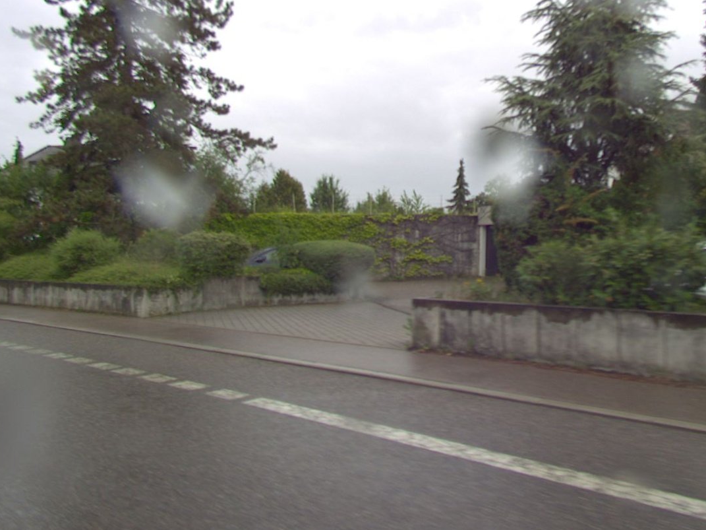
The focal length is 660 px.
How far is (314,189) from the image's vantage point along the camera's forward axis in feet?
199

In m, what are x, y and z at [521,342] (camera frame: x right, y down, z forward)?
(1.99, 0.89, 7.60)

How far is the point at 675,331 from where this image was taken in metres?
6.26

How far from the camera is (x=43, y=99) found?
22122 mm

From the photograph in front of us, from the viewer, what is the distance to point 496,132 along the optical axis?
659 inches

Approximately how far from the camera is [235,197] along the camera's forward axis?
2764cm

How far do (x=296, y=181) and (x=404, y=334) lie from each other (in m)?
46.2

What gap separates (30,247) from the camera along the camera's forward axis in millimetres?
23241

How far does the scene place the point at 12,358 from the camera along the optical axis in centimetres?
998

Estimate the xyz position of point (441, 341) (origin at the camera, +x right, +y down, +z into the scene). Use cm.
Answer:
(115, 96, 850)

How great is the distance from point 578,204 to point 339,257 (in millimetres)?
6594

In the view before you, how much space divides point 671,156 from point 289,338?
1034 cm

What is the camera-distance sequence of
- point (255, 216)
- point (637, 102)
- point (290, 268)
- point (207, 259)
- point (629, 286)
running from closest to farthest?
point (629, 286)
point (637, 102)
point (207, 259)
point (290, 268)
point (255, 216)

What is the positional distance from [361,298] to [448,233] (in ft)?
30.6

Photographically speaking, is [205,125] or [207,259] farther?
[205,125]

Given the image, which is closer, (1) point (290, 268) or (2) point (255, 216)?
(1) point (290, 268)

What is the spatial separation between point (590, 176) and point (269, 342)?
8611 millimetres

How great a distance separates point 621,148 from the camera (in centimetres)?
1457

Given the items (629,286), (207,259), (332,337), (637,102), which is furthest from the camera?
(207,259)

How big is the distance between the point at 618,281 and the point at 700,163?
10.0 metres

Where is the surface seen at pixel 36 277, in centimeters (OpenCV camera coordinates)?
(-810, 30, 1806)

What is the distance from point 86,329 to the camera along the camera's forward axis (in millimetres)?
12938

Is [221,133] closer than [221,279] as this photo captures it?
No
